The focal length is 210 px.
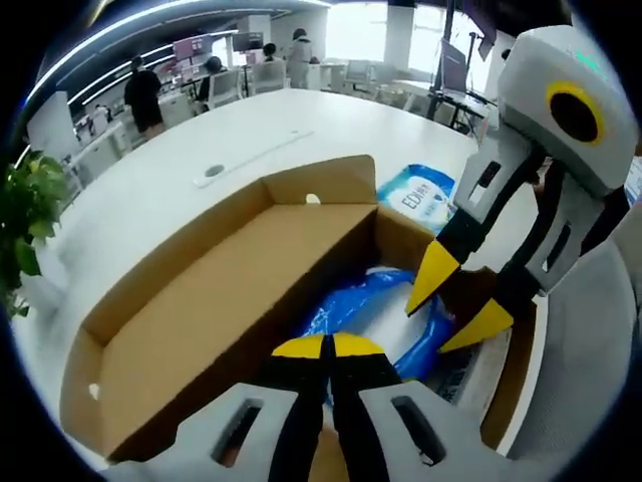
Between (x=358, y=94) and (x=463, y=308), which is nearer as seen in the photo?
(x=463, y=308)

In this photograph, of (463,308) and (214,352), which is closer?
(214,352)

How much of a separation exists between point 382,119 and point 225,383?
0.68 metres

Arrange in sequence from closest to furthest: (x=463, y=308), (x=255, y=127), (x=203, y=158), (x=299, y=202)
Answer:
(x=463, y=308) → (x=299, y=202) → (x=203, y=158) → (x=255, y=127)

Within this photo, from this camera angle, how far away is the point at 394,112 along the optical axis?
62.9 cm

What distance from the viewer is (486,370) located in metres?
0.09

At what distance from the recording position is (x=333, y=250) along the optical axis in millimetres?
126

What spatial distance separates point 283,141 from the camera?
0.42 metres

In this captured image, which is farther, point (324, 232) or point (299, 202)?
point (299, 202)

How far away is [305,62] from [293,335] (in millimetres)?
3887

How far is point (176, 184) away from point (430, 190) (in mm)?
439

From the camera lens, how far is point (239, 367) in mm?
93

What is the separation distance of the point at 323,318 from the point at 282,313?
1.24 inches

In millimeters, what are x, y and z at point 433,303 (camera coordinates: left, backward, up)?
(-72, -129, -44)

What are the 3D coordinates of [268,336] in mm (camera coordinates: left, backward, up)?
(33, -105, -54)

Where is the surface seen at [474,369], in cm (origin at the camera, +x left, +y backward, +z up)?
(-9.5, -9.4, -8.4)

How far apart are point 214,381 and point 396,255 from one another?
0.500 feet

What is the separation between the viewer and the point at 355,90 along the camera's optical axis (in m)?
3.78

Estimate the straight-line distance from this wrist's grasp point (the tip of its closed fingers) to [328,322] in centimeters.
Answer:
0.4

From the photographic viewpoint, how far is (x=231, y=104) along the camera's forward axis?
71.9 cm

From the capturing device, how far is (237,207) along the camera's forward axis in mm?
229

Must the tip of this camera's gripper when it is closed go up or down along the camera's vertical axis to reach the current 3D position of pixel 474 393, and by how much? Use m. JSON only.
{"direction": "down", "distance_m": 0.046}

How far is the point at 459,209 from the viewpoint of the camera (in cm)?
9.8

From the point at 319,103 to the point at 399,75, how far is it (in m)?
4.04

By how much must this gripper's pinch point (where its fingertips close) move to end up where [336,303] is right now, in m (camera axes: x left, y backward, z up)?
(-0.008, -0.010, 0.008)

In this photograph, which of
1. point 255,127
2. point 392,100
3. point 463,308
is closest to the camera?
point 463,308

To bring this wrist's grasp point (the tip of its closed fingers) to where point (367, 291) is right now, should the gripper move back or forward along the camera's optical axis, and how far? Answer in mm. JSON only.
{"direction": "forward", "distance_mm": 21}
